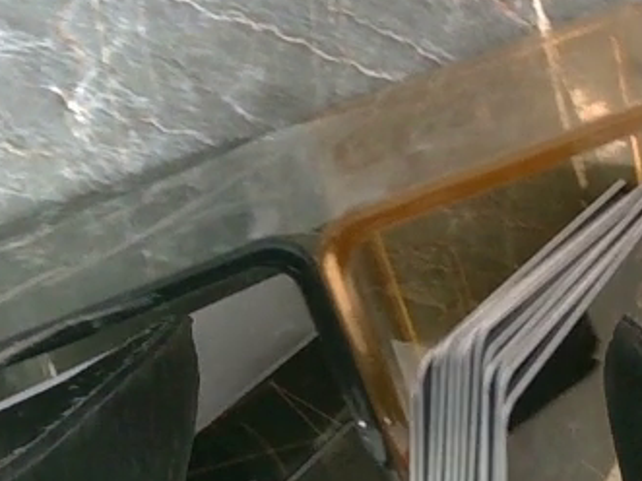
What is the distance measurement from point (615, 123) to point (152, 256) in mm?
99

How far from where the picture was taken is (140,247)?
0.548 ft

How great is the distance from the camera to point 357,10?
0.16 m

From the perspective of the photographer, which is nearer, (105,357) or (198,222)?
(105,357)

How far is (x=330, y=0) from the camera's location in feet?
0.51

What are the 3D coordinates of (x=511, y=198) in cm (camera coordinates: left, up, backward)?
(-4.1, 0.9, -17.5)

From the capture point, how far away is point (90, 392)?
4.30 inches

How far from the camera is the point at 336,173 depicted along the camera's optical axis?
0.17 meters

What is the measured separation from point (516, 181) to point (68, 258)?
91mm

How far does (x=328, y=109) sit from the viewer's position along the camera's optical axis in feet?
0.54

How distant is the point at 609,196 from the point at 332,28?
6.9 centimetres

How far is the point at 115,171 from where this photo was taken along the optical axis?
0.16m

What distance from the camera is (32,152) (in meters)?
0.16

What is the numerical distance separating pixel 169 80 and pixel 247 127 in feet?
0.05

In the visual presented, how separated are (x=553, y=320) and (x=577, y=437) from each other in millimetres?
25

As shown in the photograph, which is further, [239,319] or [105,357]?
[239,319]

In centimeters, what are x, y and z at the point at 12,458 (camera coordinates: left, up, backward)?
(3.1, -2.2, -8.9)

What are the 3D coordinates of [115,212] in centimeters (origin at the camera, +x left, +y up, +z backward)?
(3.9, 0.5, -16.6)

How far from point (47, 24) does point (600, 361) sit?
0.11 m

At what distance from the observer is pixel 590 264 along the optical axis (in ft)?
0.47
